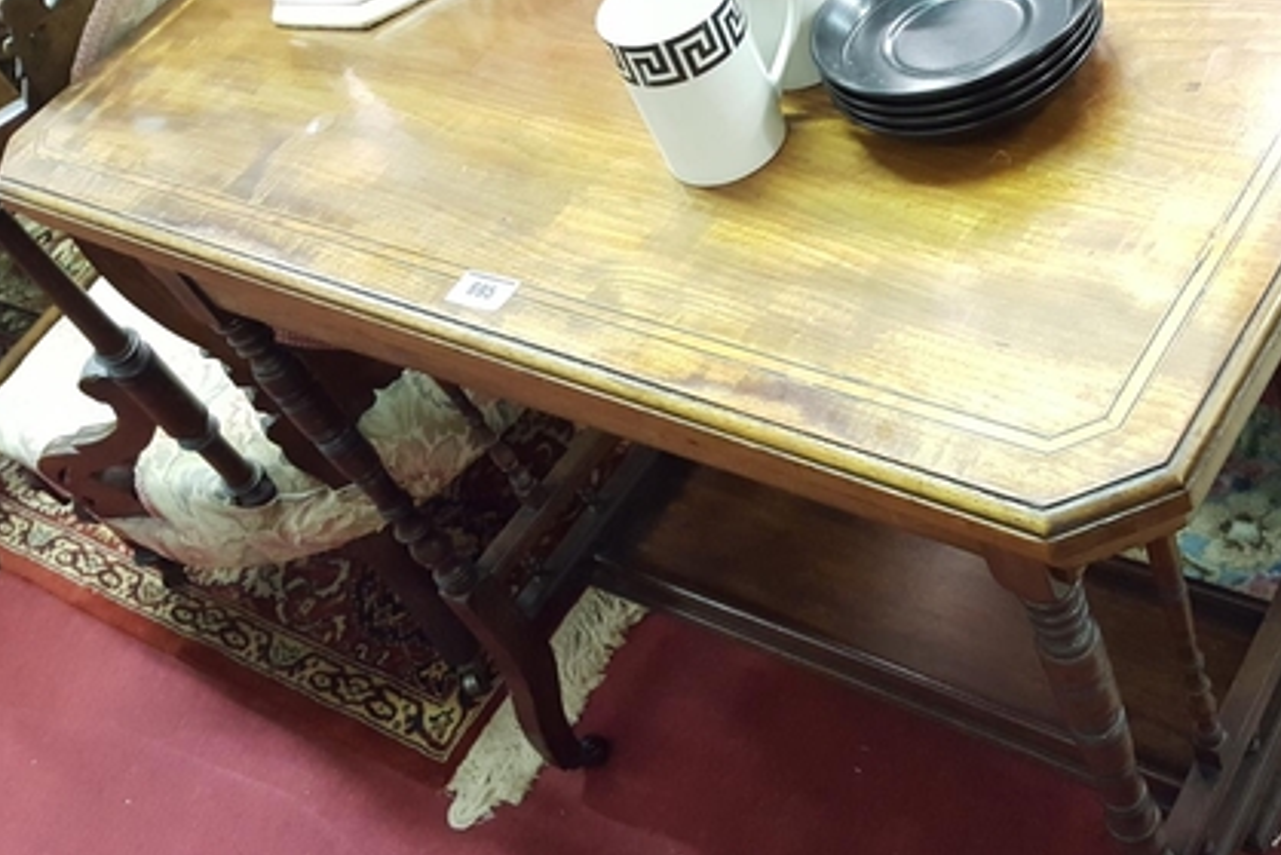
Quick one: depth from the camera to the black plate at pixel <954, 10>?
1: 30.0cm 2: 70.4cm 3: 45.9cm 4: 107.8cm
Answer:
4
